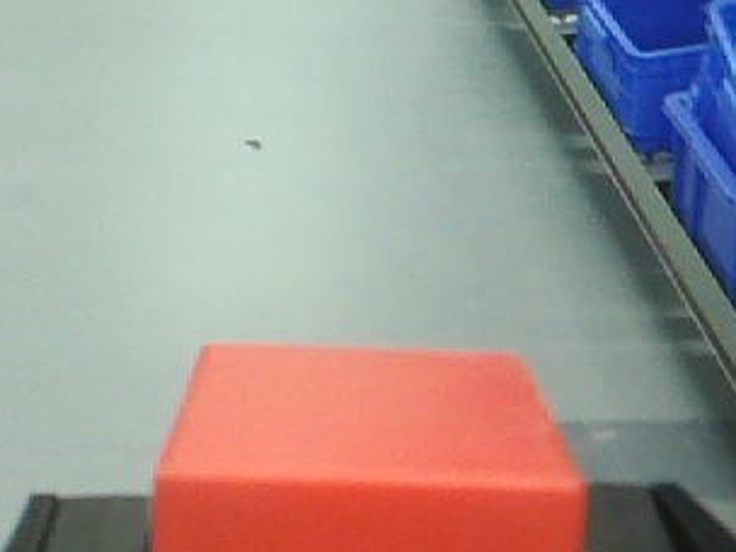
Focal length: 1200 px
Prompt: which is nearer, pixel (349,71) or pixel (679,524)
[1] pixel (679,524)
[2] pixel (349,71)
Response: [1] pixel (679,524)

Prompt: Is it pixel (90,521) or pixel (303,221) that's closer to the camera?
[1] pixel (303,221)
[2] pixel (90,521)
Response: [2] pixel (90,521)

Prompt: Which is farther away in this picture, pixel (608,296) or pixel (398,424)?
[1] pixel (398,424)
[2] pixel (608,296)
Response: [2] pixel (608,296)

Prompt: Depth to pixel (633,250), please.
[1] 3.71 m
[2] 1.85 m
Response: [2] 1.85 m

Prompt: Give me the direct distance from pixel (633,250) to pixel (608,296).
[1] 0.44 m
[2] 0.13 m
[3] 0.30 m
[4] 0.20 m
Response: [2] 0.13 m

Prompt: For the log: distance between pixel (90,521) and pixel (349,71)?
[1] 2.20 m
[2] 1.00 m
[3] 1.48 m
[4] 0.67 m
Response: [1] 2.20 m

